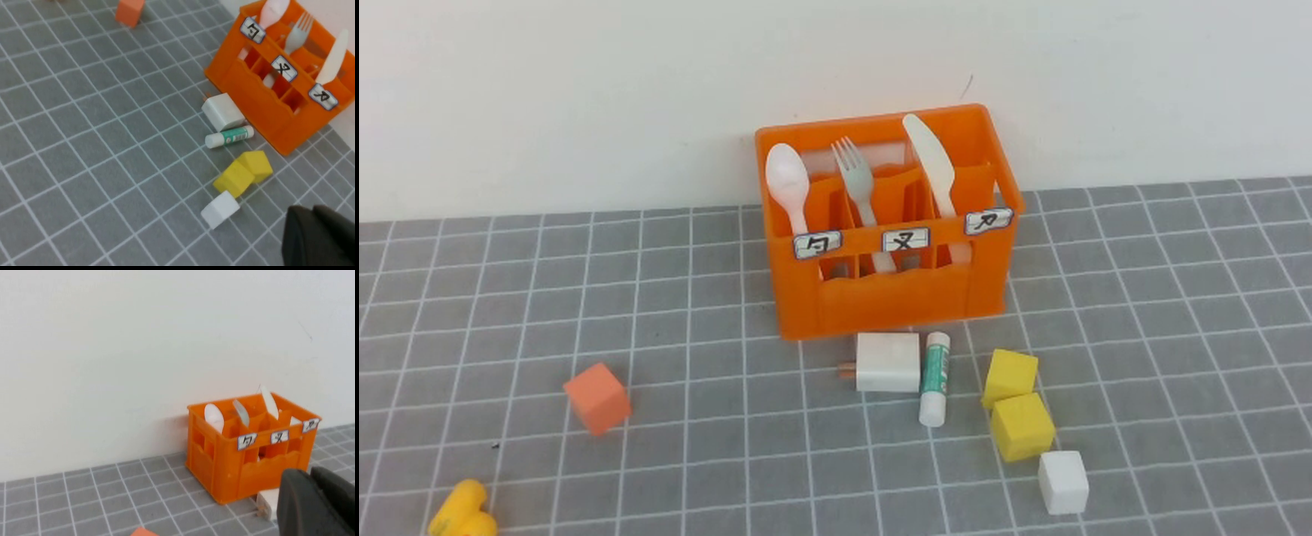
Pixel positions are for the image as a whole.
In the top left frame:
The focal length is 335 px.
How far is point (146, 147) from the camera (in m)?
0.45
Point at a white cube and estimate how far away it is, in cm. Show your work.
Location: (221, 209)
Opposite edges: (205, 220), (233, 198)
Apparent size = sqrt((233 - 205)**2 + (220 - 198)**2) = 36 px
Actual size ~ 4.5 cm
Distance from the camera = focal length * actual size / apparent size = 335 * 4.5 / 36 = 41.9 cm
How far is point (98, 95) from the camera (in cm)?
46.9
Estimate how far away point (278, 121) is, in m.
0.51
